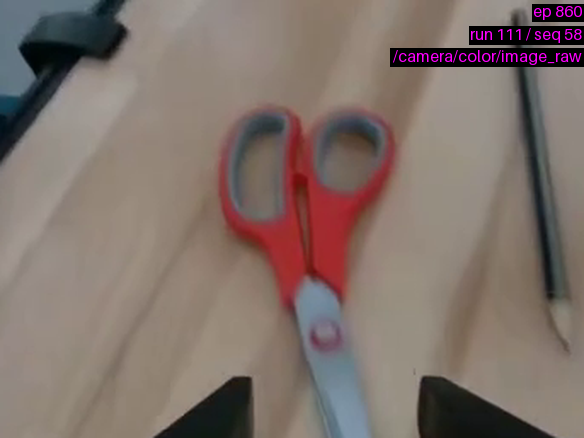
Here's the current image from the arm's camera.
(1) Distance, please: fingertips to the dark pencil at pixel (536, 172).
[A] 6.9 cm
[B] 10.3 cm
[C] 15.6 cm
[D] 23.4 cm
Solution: [C] 15.6 cm
